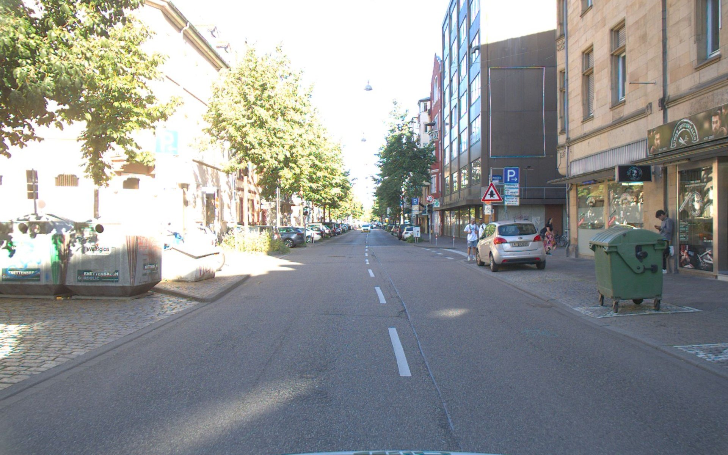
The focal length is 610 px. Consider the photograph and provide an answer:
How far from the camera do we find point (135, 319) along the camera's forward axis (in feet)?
31.8

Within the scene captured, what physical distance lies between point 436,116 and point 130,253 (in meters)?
66.2

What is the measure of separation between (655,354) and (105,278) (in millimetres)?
9949

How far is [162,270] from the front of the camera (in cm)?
1335

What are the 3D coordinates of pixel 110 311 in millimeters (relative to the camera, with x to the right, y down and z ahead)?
(-4508, 1444, 10620)

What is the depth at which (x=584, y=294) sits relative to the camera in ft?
44.5

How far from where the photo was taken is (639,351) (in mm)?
7609

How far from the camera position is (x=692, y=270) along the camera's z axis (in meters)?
16.0

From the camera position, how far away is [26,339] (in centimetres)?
810

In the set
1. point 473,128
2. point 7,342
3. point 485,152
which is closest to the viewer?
point 7,342

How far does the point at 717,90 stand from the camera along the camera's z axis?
1472 centimetres

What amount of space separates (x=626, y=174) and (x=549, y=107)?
2956 centimetres

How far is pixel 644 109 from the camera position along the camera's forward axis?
60.9ft

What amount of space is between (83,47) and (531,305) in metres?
8.86

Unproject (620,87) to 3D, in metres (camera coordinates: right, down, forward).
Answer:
(8.58, -4.45, 20.96)

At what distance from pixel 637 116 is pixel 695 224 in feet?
13.2

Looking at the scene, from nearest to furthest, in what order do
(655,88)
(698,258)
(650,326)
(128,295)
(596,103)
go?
(650,326)
(128,295)
(698,258)
(655,88)
(596,103)

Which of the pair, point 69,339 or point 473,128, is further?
point 473,128

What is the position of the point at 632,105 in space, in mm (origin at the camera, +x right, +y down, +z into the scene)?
(8342, -3563, 19447)

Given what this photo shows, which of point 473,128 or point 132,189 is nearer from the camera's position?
point 132,189

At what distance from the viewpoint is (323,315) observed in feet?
34.1

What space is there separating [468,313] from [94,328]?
6.05 m

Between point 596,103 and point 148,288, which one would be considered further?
point 596,103
